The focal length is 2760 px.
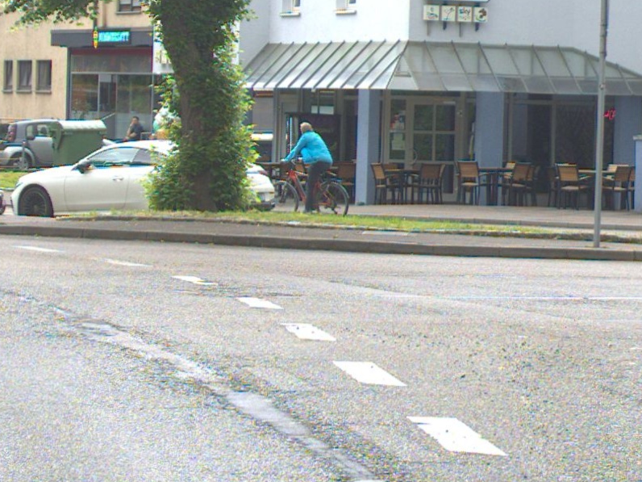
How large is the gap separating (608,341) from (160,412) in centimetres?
621

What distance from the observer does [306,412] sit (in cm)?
1402

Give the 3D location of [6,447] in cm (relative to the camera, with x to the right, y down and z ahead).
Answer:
(-139, 90, 1228)

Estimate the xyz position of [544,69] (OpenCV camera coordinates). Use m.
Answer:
(4.64, -3.55, 57.40)

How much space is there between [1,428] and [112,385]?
2352 millimetres

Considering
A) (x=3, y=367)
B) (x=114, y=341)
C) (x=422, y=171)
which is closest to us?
(x=3, y=367)

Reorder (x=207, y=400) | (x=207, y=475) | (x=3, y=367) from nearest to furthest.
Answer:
(x=207, y=475) < (x=207, y=400) < (x=3, y=367)

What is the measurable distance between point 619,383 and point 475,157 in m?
44.9

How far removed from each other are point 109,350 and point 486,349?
8.39 ft

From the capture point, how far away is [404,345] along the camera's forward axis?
18.5 m

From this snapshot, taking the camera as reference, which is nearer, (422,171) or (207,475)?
(207,475)

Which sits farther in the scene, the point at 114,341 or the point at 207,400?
the point at 114,341

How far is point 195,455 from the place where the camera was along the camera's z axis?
1218 cm

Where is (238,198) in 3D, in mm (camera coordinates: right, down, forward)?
(-1156, -603, 38859)

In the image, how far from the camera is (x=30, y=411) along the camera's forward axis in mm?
13763

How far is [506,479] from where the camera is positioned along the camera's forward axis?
1160cm

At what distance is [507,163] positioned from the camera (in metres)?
57.2

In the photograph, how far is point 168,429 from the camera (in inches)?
516

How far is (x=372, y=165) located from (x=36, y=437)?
1840 inches

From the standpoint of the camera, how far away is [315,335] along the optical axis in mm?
19054

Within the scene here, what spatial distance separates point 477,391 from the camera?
15.4 metres

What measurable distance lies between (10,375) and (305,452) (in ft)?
12.5

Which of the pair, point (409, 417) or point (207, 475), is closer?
point (207, 475)
